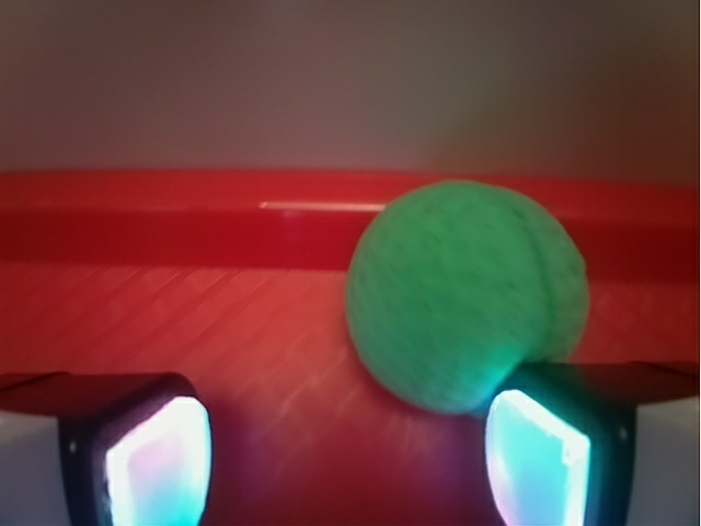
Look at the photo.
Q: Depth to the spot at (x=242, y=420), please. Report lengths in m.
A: Depth: 0.093 m.
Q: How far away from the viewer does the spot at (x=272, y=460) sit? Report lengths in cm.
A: About 9.0 cm.
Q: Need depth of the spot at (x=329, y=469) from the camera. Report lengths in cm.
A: That's 8.9 cm.
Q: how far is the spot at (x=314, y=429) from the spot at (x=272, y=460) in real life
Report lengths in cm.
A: Just about 1.3 cm.
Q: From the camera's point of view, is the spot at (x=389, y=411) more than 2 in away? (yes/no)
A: yes
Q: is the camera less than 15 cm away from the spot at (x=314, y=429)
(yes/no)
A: yes
